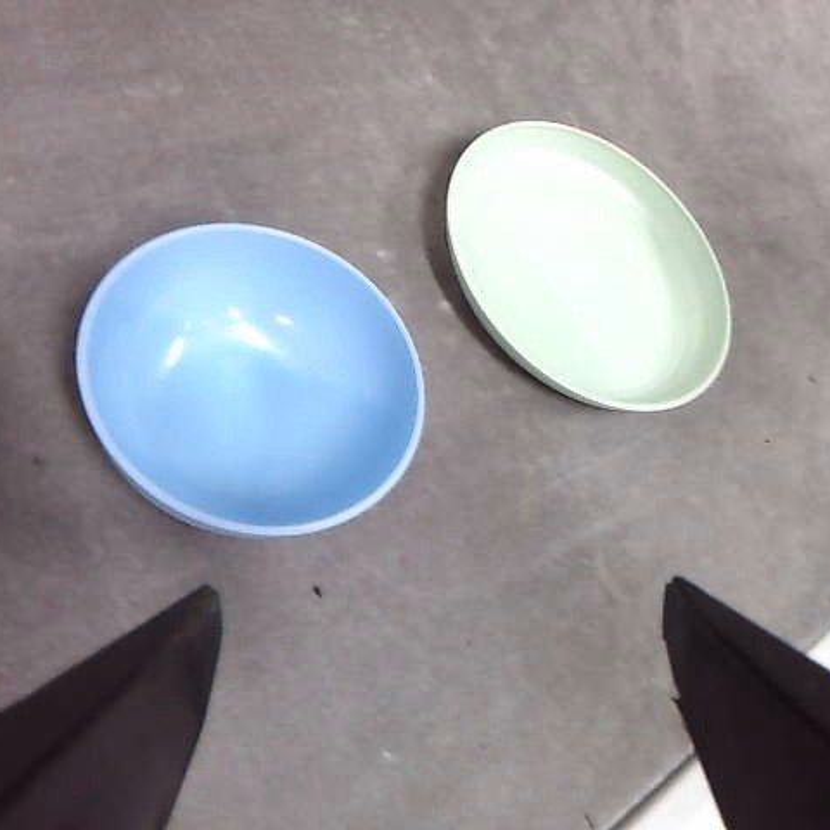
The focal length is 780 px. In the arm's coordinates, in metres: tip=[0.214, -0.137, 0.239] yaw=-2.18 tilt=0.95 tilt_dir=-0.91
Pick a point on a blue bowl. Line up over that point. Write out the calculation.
Blue bowl: at (253, 388)
Spot straight below the gripper: (230, 770)
Error right in the image ~ -0.014 m, after correcting for the viewing angle (in raw pixels, the point is right of the landing spot)
Error up in the image ~ 0.153 m
Image right, in the arm's axes = (cos(yaw), sin(yaw)) = (cos(-2.18), sin(-2.18)) = (-0.572, -0.820)
Image up, in the arm's axes = (-sin(yaw), cos(yaw)) = (0.820, -0.572)
Move = error right * image right + error up * image up = -0.014 * (-0.572, -0.820) + 0.153 * (0.820, -0.572) = (0.133, -0.076) m
Goal = tip + move = (0.214, -0.137) + (0.133, -0.076) = (0.347, -0.213) m
Distance to move = sqrt(0.133**2 + (-0.076)**2) = 0.153 m
Lined up already (within 0.02 m)? 0.153 >= 0.02, so no
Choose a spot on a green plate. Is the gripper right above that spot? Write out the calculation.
Green plate: at (588, 268)
Spot straight below the gripper: (230, 770)
Error right in the image ~ 0.178 m
Error up in the image ~ 0.291 m
Image right, in the arm's axes = (cos(yaw), sin(yaw)) = (cos(-2.18), sin(-2.18)) = (-0.572, -0.820)
Image up, in the arm's axes = (-sin(yaw), cos(yaw)) = (0.820, -0.572)
Move = error right * image right + error up * image up = 0.178 * (-0.572, -0.820) + 0.291 * (0.820, -0.572) = (0.137, -0.312) m
Goal = tip + move = (0.214, -0.137) + (0.137, -0.312) = (0.351, -0.449) m
Distance to move = sqrt(0.137**2 + (-0.312)**2) = 0.341 m
Lined up (within 0.02 m)? 0.341 >= 0.02, so no
